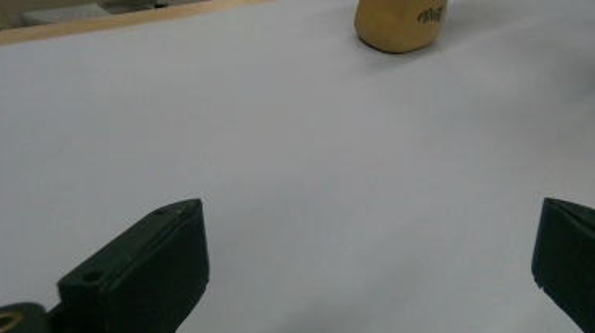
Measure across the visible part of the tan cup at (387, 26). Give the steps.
Real size ~ 7.7 cm
Endpoints: (356, 26), (441, 26)
Size in pixels = 441 - 356 = 85 px
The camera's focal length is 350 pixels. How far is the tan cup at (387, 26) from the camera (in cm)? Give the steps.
Depth = focal length * real size / size in pixels = 350 * 7.7 / 85 = 31.7 cm
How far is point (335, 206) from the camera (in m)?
0.183
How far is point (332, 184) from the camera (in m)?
0.195
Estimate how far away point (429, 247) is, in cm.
16.8
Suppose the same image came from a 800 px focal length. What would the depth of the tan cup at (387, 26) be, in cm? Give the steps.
Depth = focal length * real size / size in pixels = 800 * 7.7 / 85 = 72.5 cm
